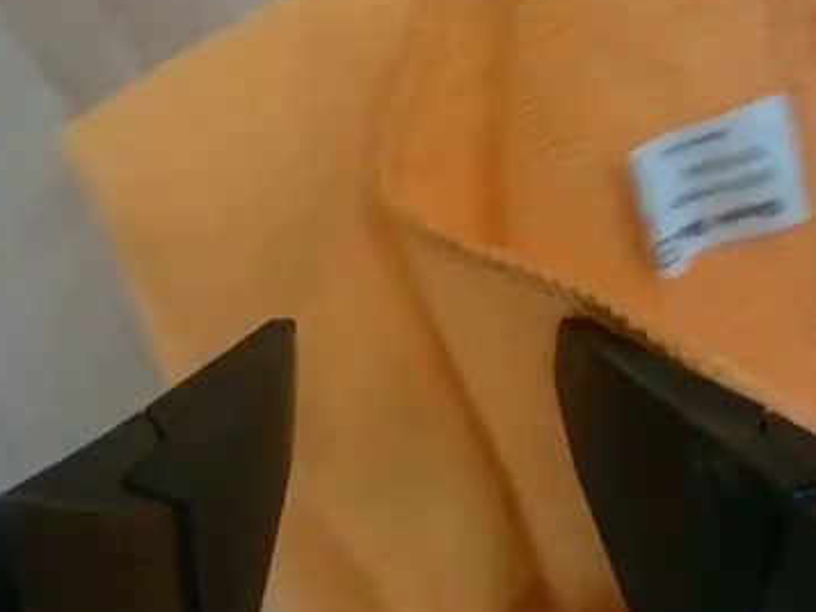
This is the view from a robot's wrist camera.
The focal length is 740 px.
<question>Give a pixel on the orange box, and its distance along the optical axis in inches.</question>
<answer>not in frame</answer>
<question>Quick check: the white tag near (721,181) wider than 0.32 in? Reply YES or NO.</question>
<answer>YES</answer>
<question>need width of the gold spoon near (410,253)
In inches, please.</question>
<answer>not in this picture</answer>
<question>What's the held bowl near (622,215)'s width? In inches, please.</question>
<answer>not in this picture</answer>
